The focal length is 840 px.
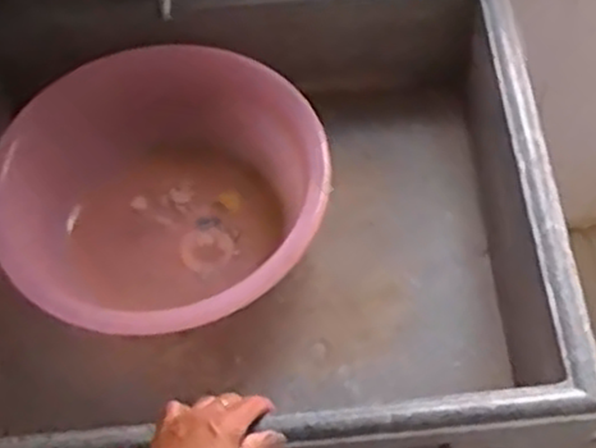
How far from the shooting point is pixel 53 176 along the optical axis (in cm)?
98.8

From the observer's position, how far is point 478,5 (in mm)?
993

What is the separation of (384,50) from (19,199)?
1.531 ft

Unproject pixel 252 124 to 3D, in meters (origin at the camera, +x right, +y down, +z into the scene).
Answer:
(-0.056, -0.123, 1.054)

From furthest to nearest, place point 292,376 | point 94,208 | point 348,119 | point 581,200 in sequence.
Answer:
1. point 581,200
2. point 348,119
3. point 94,208
4. point 292,376

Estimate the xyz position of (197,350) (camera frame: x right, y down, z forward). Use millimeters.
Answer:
(-112, 142, 955)

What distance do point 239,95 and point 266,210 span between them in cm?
14.7

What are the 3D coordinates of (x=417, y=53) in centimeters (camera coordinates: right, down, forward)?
(15.0, -21.4, 105.1)

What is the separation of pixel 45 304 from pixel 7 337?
217 mm

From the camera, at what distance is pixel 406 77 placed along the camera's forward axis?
1077mm

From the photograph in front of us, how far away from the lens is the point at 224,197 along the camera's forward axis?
3.487 feet

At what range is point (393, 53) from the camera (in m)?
1.055

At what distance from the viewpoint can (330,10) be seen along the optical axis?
101.4 cm

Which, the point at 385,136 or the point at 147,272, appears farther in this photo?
the point at 385,136

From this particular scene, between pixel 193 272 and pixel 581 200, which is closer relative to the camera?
pixel 193 272

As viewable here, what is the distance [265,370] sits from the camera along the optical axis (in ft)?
3.036

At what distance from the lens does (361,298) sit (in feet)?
3.173

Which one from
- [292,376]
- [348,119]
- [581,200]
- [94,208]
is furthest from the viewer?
[581,200]

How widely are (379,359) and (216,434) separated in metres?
0.304

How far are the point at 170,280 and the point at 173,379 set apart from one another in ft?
0.379

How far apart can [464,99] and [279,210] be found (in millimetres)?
274

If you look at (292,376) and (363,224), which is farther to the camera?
(363,224)

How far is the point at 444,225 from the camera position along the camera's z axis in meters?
0.993
